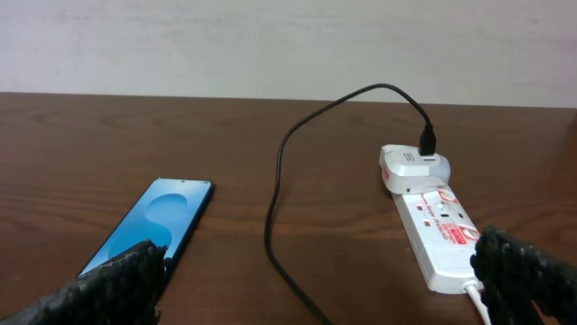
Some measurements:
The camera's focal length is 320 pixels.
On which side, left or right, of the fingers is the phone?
Looks like left.
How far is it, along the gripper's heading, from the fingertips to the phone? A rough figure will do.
Still 7 inches.
